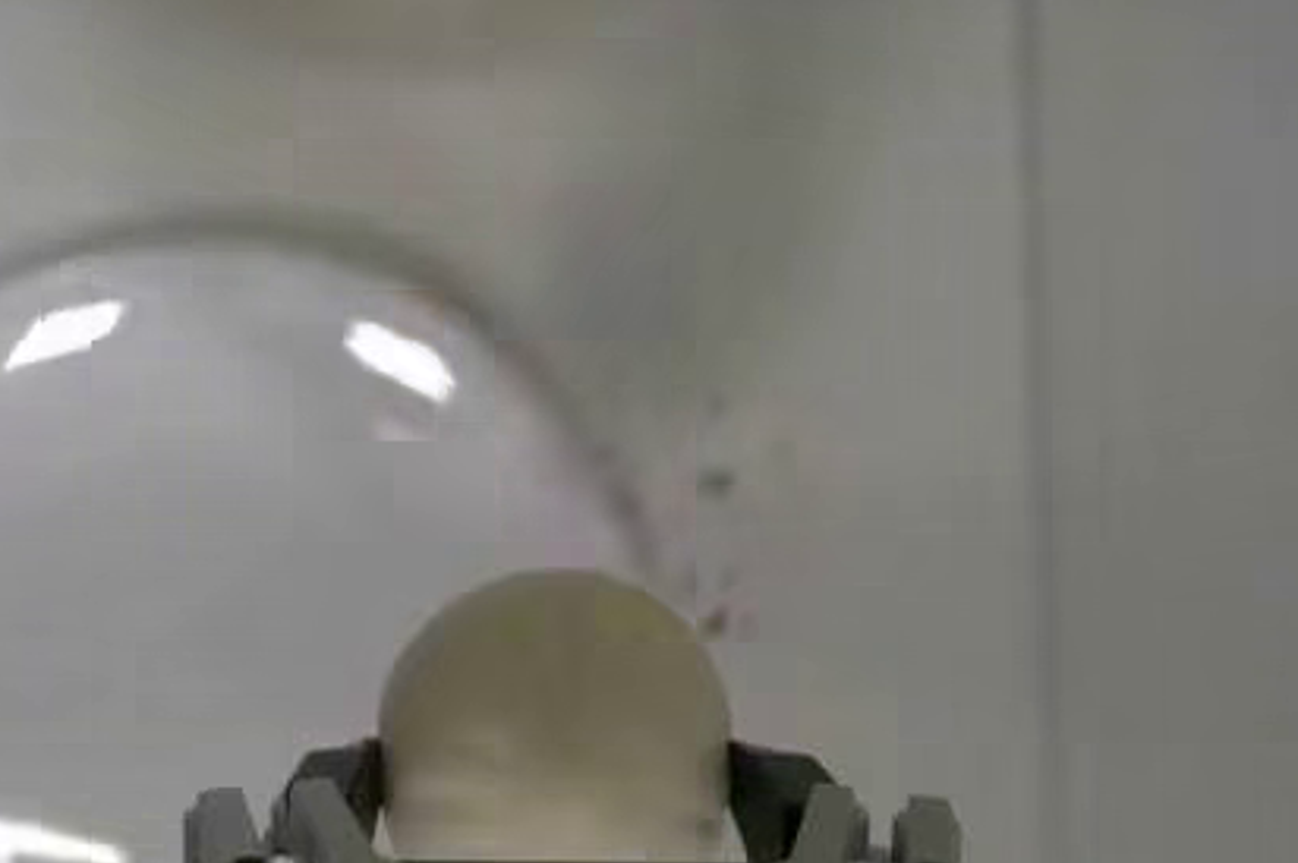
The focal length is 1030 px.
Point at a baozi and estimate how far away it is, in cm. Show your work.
Position in the image: (549, 716)
Edges: (379, 716), (729, 716)
Apparent span = 729 - 379 = 350 px
Physical span ≈ 7.4 cm
Depth = focal length * physical span / apparent span = 1030 * 7.4 / 350 = 21.8 cm
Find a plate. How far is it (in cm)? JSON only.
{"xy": [51, 725], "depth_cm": 36.8}
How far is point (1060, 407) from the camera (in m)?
0.452
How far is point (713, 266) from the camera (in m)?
0.425
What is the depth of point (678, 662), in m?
0.217
